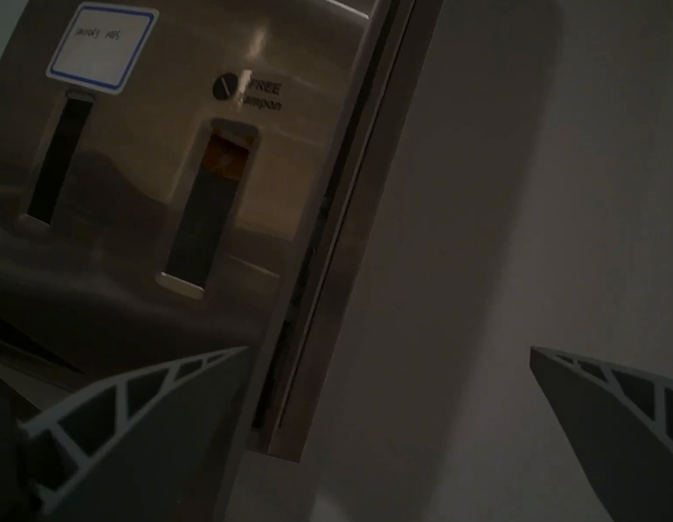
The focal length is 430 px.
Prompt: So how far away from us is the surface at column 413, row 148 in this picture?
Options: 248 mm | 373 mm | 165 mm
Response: 373 mm

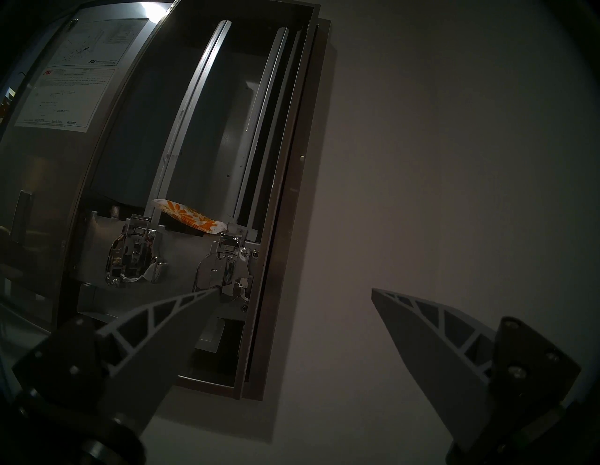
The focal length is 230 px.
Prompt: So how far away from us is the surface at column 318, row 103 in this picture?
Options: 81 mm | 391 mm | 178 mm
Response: 391 mm

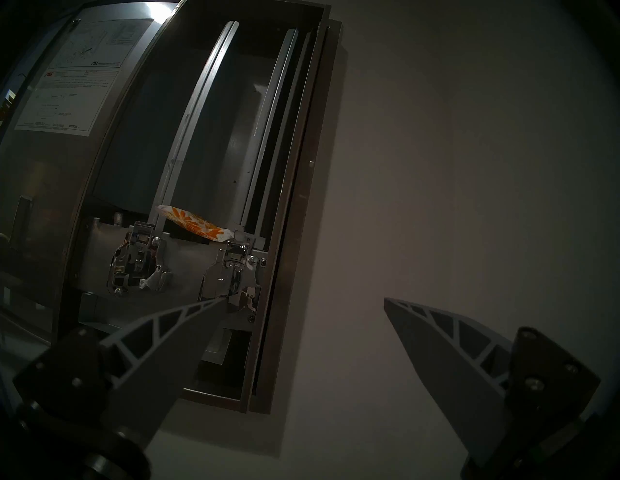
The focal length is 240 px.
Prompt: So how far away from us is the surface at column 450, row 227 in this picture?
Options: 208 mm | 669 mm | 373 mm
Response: 373 mm

